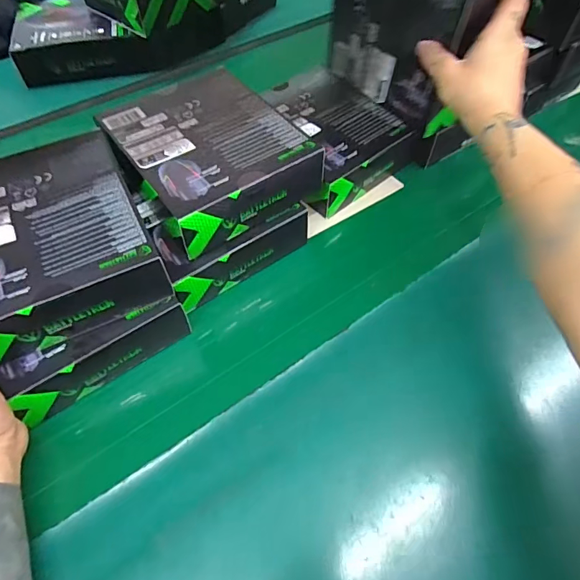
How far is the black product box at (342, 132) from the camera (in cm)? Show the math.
Edge pixels: (298, 75), (356, 200)
Real size ≈ 17.3 cm
Size in the image = sqrt((356 - 298)^2 + (200 - 75)^2) = 138 px
Focal length ≈ 430 px
Depth = focal length * real size / size in the image = 430 * 17.3 / 138 = 53.9 cm
